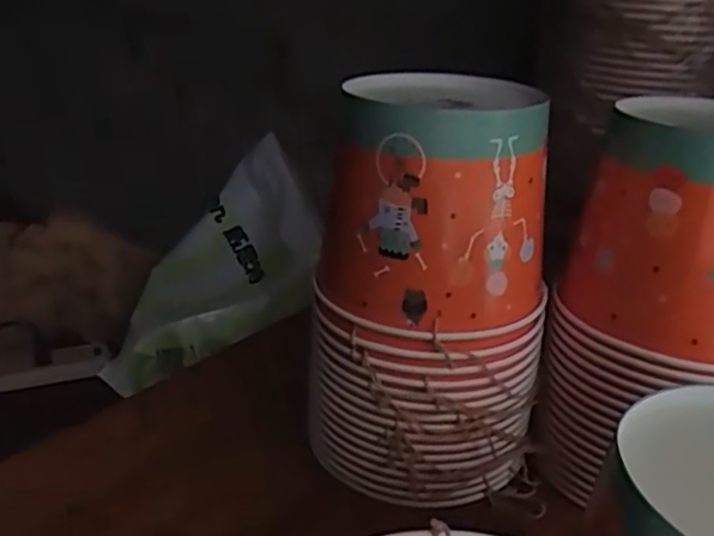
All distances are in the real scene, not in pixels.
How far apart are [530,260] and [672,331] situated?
3.63 inches

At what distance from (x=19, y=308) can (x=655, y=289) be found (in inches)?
35.70

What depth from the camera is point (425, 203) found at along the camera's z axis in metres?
0.410

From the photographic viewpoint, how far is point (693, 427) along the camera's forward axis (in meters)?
0.321

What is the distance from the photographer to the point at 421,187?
407mm

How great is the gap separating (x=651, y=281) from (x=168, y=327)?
0.656 metres

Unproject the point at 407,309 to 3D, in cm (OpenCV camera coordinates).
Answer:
(3.1, 2.5, 43.4)

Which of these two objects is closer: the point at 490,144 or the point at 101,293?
the point at 490,144

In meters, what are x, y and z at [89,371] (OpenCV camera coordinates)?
(-0.359, 0.138, 0.970)

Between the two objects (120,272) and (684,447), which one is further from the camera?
(120,272)

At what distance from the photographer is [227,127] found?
4.256ft

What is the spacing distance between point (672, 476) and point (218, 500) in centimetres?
32.2

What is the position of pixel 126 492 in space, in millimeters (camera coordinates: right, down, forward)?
(-162, 157, 508)

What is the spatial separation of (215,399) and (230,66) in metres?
0.654

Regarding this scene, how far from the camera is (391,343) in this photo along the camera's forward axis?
44.2 cm

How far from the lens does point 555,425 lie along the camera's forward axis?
0.499 m

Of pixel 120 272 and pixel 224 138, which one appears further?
pixel 224 138

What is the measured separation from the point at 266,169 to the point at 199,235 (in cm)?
14.4

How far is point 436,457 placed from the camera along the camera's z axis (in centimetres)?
47.4

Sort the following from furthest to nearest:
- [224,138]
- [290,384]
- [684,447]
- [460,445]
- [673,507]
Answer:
[224,138]
[290,384]
[460,445]
[684,447]
[673,507]

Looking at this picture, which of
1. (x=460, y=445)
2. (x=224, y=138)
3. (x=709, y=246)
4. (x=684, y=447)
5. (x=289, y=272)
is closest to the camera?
(x=684, y=447)

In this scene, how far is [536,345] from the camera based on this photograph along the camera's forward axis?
1.569ft

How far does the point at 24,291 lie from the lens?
103.1 cm
